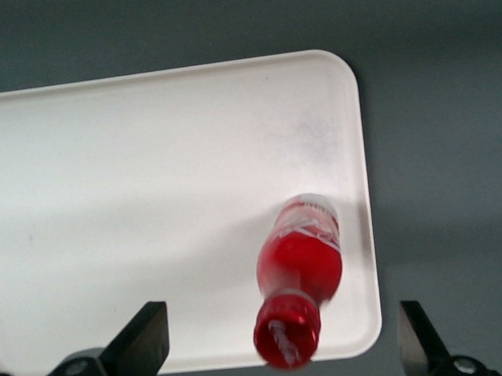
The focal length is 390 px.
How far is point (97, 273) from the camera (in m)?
0.35
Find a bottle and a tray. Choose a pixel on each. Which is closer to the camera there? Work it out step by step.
Bottle: at (299, 270), depth ≈ 20.1 cm
Tray: at (158, 194), depth ≈ 34.2 cm
Compare the depths: 20.1 < 34.2
Answer: bottle
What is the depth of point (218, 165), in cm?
33.6
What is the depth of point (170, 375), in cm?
36.8
